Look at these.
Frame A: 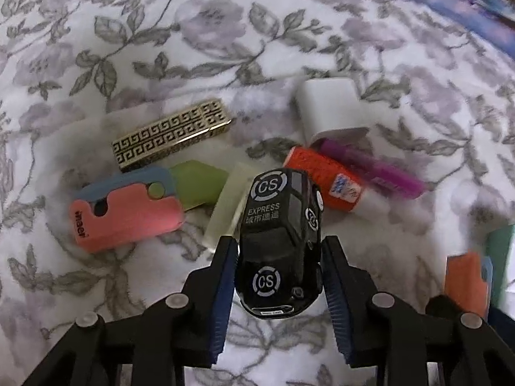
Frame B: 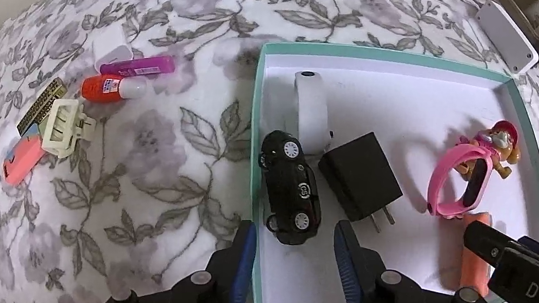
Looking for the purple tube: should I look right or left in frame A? right
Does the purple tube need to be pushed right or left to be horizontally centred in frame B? right
